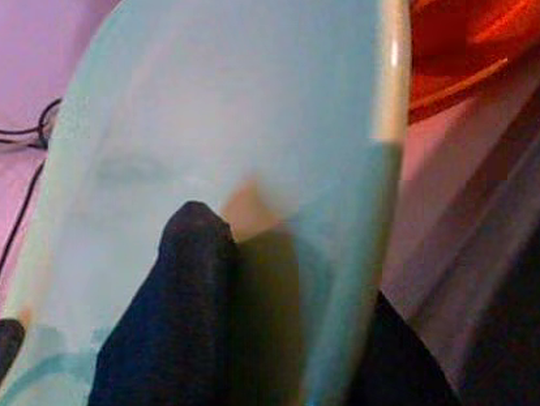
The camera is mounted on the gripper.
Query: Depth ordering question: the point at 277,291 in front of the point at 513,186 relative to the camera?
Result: Yes
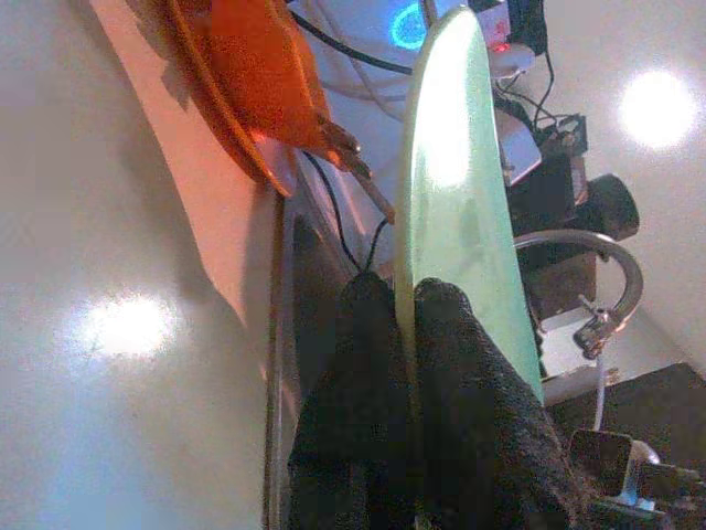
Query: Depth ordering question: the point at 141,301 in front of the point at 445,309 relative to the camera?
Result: No
